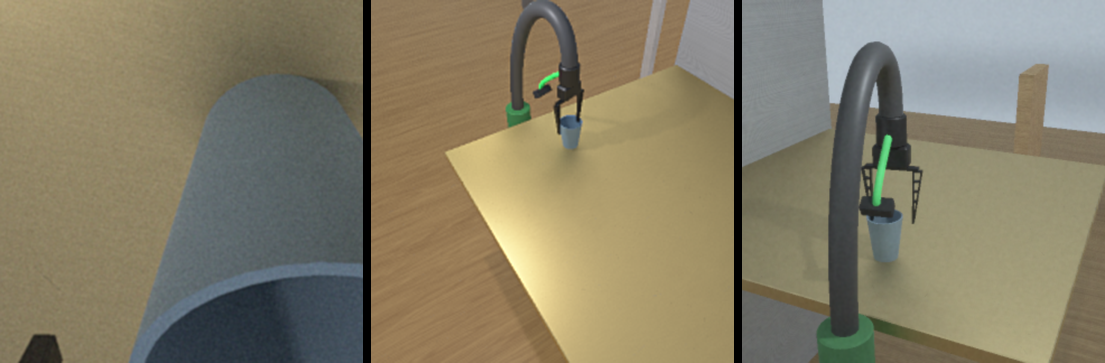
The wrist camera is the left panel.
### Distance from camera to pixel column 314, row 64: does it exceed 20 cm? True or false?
false

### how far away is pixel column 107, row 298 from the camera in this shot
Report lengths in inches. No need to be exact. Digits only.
9

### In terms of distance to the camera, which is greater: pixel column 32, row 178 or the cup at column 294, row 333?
pixel column 32, row 178

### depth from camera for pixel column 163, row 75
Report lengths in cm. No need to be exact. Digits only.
17

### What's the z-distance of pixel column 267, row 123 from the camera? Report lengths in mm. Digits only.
132

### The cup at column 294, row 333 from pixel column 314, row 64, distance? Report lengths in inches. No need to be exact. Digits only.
3

